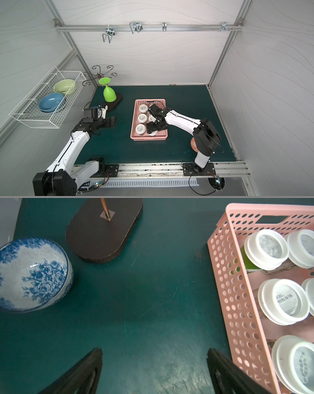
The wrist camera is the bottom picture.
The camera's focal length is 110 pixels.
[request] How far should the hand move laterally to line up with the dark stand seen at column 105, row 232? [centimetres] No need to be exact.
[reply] left 11
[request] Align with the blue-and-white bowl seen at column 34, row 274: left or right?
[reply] left
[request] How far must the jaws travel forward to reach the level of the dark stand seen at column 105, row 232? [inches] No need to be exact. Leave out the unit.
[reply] 8
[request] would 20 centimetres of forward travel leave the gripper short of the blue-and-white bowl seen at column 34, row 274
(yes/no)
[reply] no
